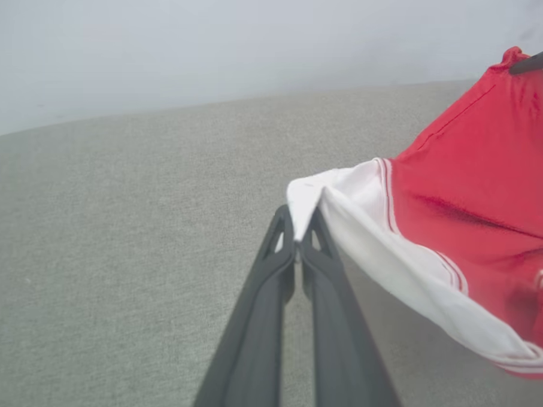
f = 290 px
Point (64, 392) has a depth from the camera of 0.21 m.
Point (128, 216) and point (99, 51) sit about 0.42 m from each other.
The z-distance from the camera to point (402, 312) is 0.23 m.
Checking point (438, 348) against point (99, 51), the one with less depth is point (438, 348).
The distance separating point (438, 348) and point (64, 392) is roughly 0.27 m.
Of point (45, 139) and point (128, 216), the more distant from the viewpoint is point (45, 139).
